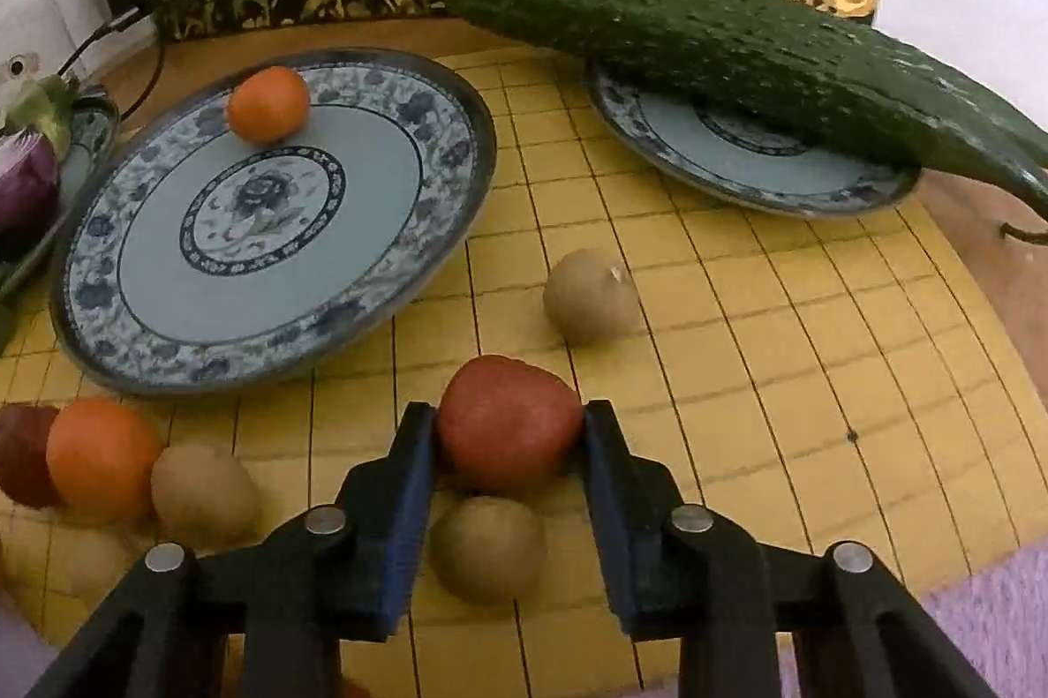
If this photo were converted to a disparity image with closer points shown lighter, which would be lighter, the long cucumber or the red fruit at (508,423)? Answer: the red fruit
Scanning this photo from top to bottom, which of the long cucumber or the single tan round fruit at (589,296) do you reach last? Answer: the single tan round fruit
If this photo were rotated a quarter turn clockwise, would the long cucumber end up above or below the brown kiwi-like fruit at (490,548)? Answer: below
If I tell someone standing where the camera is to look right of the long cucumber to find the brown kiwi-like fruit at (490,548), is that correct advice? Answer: no
